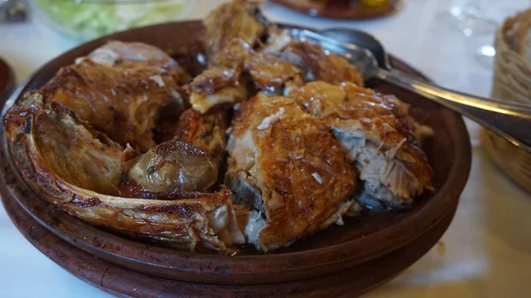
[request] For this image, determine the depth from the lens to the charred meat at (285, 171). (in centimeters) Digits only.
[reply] 43
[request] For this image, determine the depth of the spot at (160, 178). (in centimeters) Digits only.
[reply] 41
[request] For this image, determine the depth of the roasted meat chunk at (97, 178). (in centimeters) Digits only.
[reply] 43
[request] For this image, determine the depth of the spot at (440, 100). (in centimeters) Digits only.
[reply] 52
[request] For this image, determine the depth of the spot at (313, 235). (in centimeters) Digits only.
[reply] 44
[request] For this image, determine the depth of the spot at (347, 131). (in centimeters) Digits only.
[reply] 45
